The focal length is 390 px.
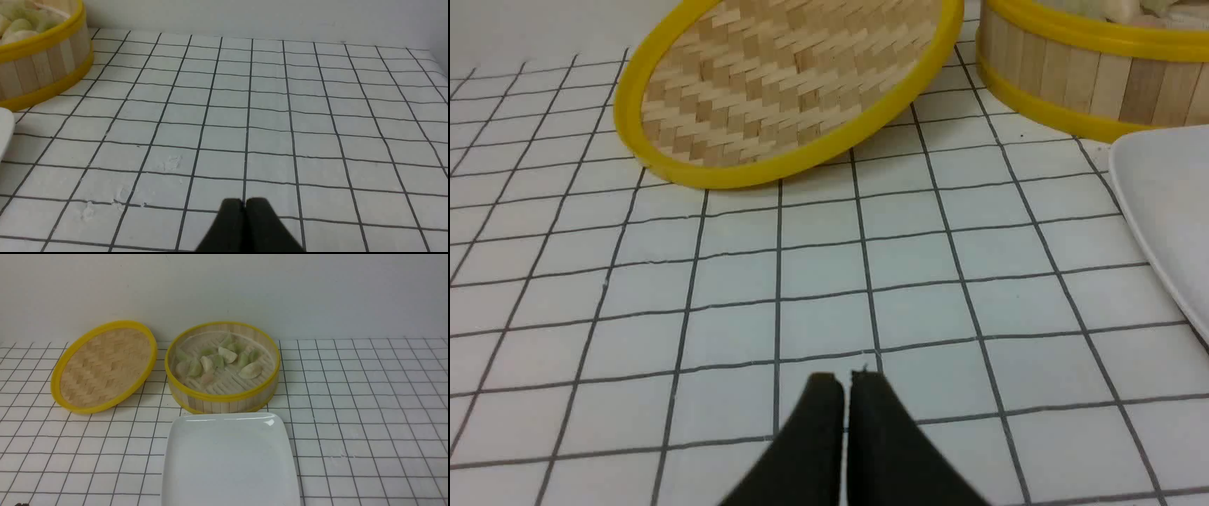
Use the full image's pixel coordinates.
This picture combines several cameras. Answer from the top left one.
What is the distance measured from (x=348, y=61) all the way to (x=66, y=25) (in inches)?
14.39

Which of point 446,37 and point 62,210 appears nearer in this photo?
point 62,210

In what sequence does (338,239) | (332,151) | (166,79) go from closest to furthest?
(338,239), (332,151), (166,79)

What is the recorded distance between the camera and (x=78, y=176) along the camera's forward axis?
351 mm

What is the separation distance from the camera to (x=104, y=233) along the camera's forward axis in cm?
30.1

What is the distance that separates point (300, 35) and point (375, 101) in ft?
0.61

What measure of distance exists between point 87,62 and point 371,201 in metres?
0.37

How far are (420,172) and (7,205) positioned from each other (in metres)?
0.36

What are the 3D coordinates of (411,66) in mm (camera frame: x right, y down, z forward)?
(258, -82, 532)

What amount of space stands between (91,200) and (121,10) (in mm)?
362

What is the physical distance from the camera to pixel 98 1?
0.59m

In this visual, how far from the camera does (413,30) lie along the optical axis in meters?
0.57

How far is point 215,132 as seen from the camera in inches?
16.02

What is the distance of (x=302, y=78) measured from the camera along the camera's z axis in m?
0.50

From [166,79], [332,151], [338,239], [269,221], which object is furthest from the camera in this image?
[166,79]

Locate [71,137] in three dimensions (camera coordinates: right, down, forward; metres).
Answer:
(-0.154, 0.011, 0.397)

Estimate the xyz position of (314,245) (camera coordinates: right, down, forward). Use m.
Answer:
(0.068, 0.090, 0.292)

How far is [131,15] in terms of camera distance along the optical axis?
601 millimetres

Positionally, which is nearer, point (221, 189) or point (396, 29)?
point (221, 189)

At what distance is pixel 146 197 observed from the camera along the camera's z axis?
1.085ft

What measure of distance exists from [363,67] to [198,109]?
0.805ft

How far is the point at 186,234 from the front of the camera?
299mm
